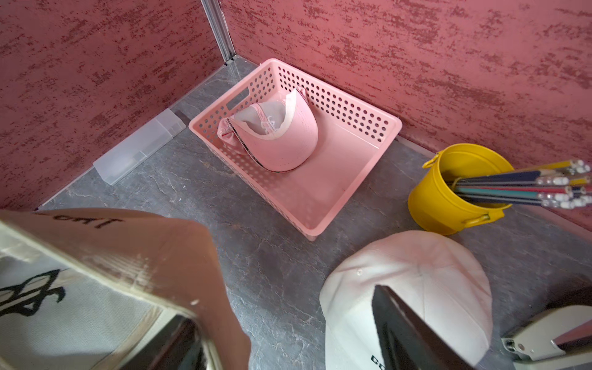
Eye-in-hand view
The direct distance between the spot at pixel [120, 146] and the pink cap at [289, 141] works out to 16.0 inches.
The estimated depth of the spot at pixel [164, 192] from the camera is 18.0 inches.
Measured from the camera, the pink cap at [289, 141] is 17.9 inches away.
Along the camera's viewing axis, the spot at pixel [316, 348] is 11.8 inches out.
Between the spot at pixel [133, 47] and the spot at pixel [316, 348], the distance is 28.5 inches.
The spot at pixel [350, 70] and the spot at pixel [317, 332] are 18.3 inches apart.
